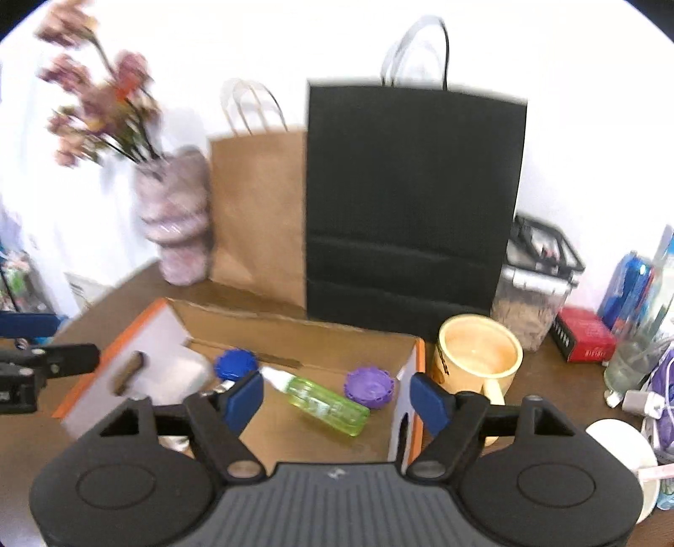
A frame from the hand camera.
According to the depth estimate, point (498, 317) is 385 millimeters from the camera.
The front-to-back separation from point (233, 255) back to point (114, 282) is 315 millimeters.
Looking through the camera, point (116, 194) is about 629 millimeters away.
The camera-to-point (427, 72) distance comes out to 329 millimeters.
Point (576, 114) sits 281 millimeters from the camera.
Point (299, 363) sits 378 millimeters from the camera.
